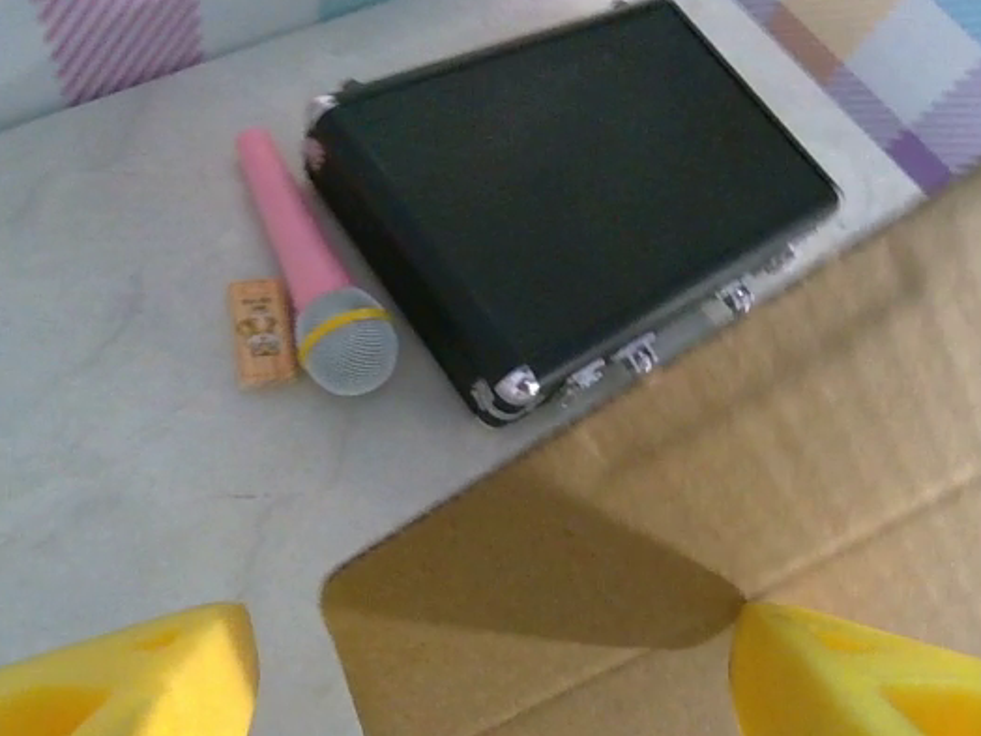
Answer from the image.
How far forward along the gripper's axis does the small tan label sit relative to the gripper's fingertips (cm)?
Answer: 29.7
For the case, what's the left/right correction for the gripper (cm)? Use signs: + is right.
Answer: 3.5
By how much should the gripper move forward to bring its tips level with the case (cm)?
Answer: 35.2
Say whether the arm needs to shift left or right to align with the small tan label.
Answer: left
